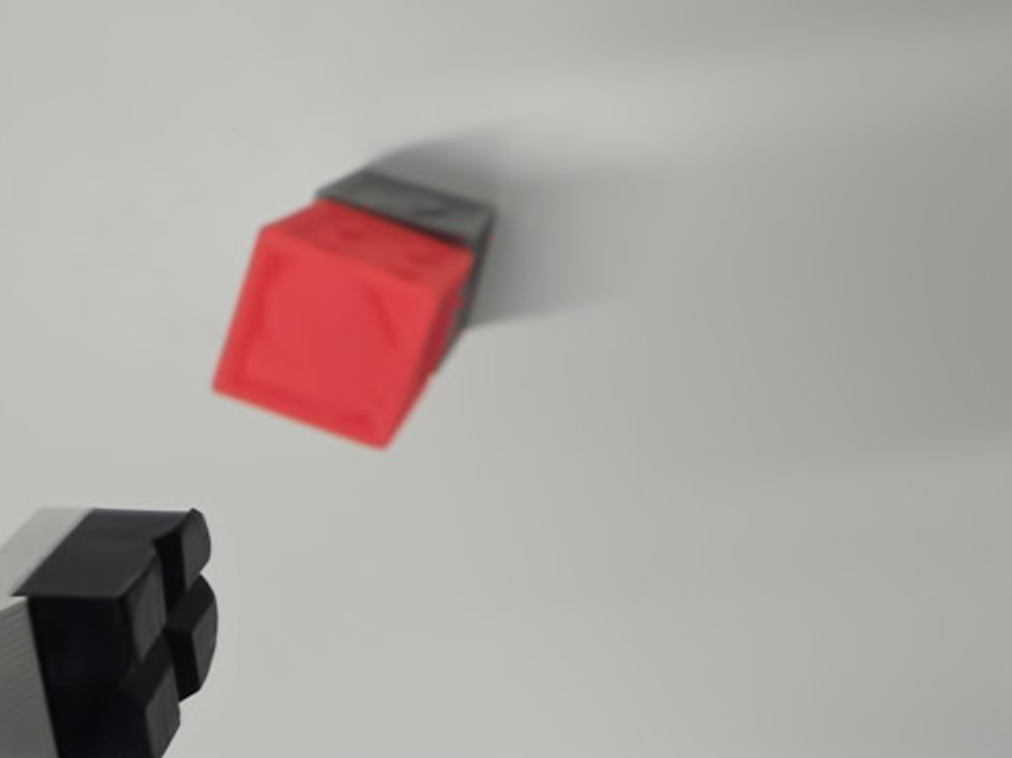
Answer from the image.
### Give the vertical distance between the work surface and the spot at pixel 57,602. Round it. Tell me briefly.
The spot at pixel 57,602 is 12 inches above the work surface.

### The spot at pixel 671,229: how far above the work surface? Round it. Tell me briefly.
Relative to the work surface, the height of the spot at pixel 671,229 is 0 inches.

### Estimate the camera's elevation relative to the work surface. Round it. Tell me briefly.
The camera is 16 inches above the work surface.

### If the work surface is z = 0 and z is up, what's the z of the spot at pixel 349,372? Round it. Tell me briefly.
Measured up from the work surface, the spot at pixel 349,372 is at 4 inches.

